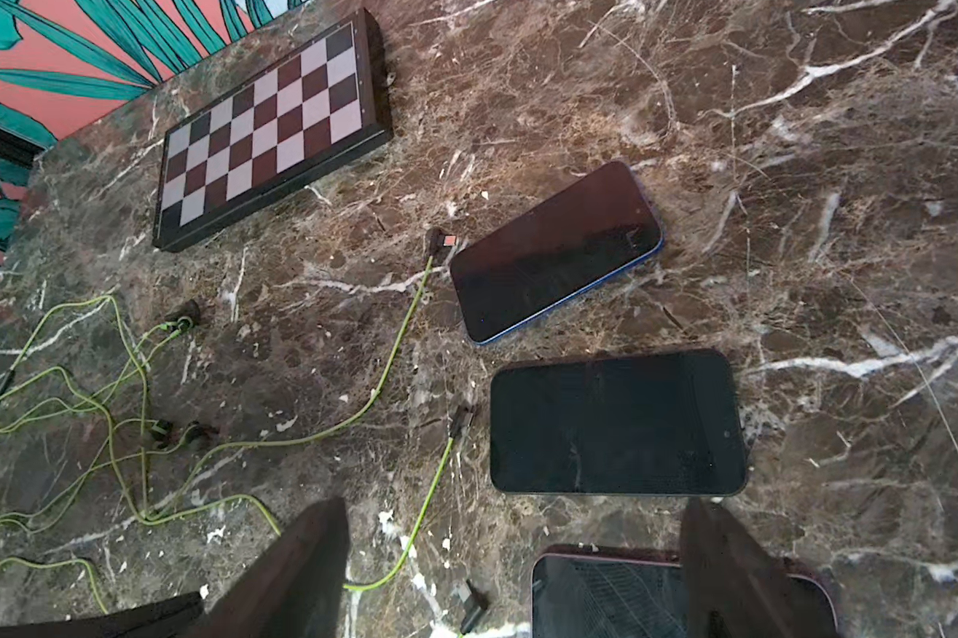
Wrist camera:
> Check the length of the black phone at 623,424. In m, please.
Somewhere around 0.145 metres.
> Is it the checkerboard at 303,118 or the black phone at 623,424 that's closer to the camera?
Should be the black phone.
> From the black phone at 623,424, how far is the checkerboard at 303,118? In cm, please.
I get 38.1 centimetres.
